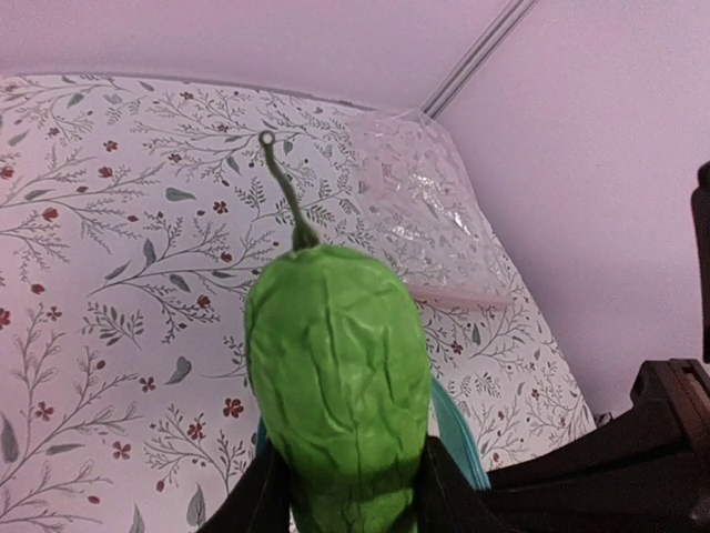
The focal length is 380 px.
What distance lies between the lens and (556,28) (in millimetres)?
556

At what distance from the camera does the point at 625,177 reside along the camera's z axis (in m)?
0.515

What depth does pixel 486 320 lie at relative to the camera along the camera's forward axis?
50.2cm

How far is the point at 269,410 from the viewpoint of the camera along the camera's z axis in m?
0.071

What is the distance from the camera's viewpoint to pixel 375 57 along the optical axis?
0.607 m

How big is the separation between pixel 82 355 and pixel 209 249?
0.498 feet

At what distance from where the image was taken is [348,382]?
0.066 m

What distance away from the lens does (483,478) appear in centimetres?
9.4

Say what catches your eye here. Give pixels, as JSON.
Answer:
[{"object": "crumpled clear bag", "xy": [427, 204]}]

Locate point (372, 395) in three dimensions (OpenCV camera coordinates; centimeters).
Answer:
(0.4, 2.5, 6.8)

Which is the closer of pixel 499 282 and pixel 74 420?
pixel 74 420

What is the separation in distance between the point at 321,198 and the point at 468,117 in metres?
0.463

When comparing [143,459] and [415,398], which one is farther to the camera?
[143,459]

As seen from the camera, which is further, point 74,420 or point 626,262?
point 626,262

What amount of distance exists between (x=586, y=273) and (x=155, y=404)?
2.200ft

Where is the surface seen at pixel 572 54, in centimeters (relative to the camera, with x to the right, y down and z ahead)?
(40.9, -38.1, 54.4)

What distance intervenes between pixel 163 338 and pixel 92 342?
5.8 centimetres

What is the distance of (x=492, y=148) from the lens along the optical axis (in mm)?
710
